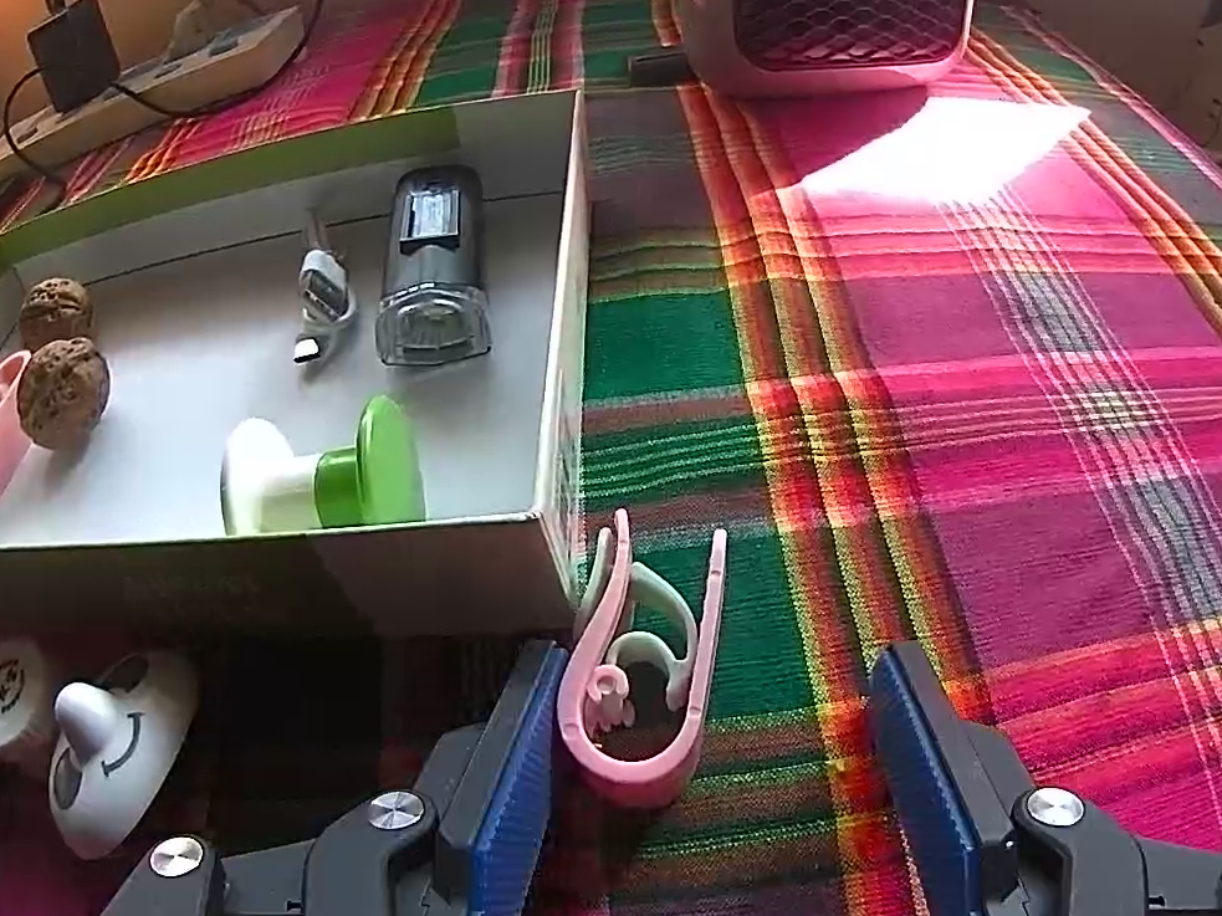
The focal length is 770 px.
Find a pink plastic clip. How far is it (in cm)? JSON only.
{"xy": [593, 699], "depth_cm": 11.5}
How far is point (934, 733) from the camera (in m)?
0.092
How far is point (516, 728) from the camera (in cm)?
9.3
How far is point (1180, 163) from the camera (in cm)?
25.4
